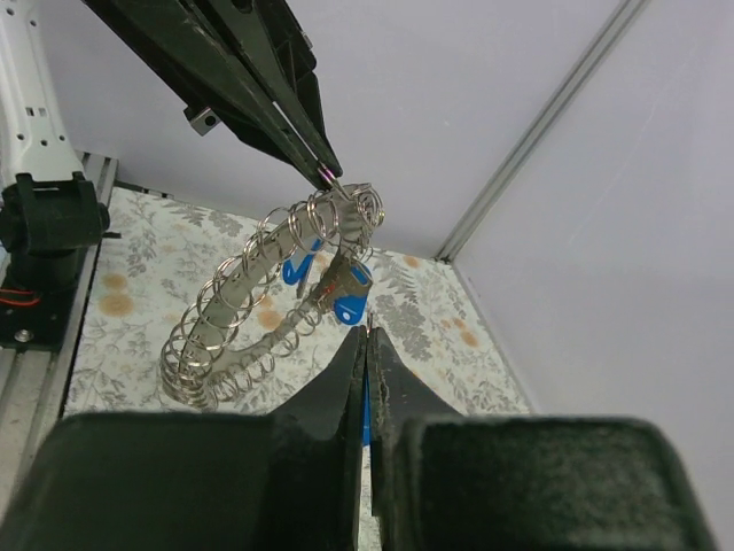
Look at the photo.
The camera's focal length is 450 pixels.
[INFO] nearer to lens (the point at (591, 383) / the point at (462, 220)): The point at (591, 383)
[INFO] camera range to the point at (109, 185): 71cm
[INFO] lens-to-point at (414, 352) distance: 77cm
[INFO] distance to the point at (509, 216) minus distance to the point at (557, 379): 16cm
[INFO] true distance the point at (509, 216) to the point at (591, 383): 39cm
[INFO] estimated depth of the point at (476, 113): 87cm
